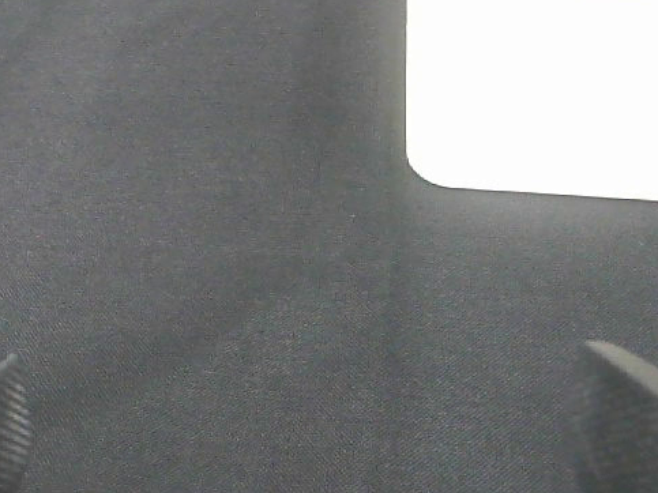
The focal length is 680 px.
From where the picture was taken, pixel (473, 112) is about 415 mm away.
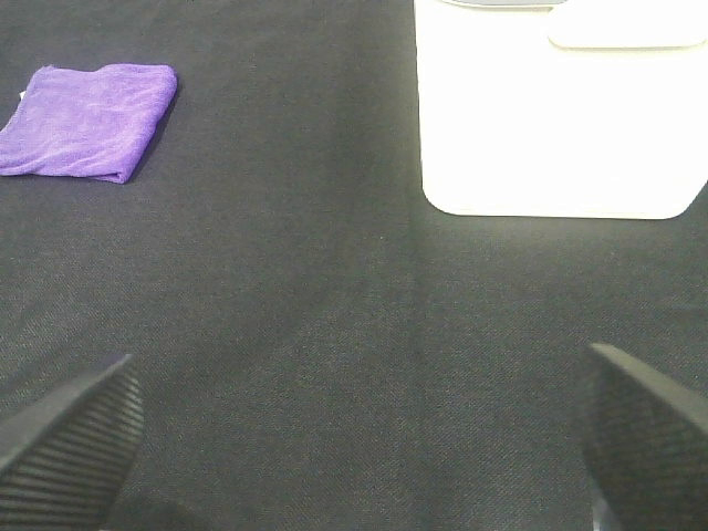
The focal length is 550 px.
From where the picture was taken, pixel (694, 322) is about 412 mm away.
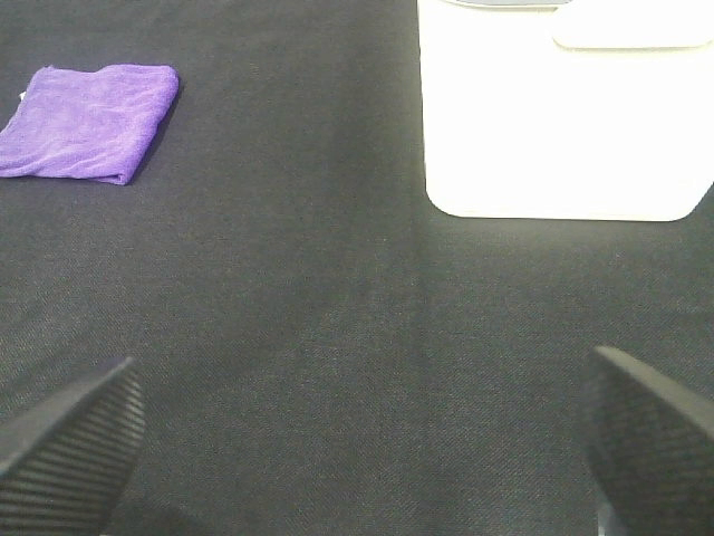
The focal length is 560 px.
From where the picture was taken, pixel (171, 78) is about 616 mm away.
